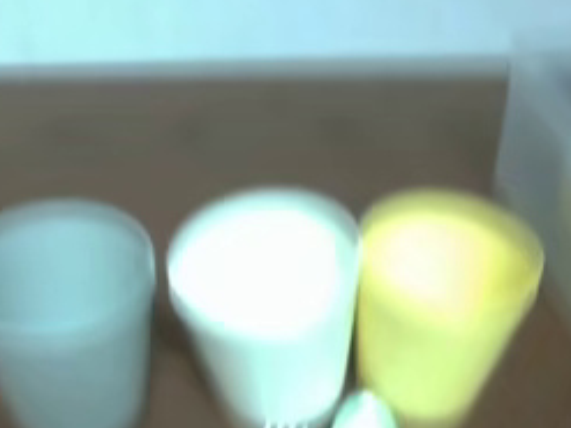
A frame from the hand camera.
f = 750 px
depth to the surface at 292,149 (cm) = 54.8
3D distance between the surface at 514,126 and the surface at 285,52 (cm) = 22.7
the surface at 146,248 z distance from camera (cm) = 31.1
the surface at 112,183 vs the surface at 204,325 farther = surface at 112,183
the surface at 514,126 depth (from camera) (cm) = 48.5
the surface at 481,160 distance to camera (cm) = 55.5
estimated depth of the surface at 285,52 (cm) = 64.1
3D distance between the surface at 146,248 and the surface at 112,183 (cm) = 19.6
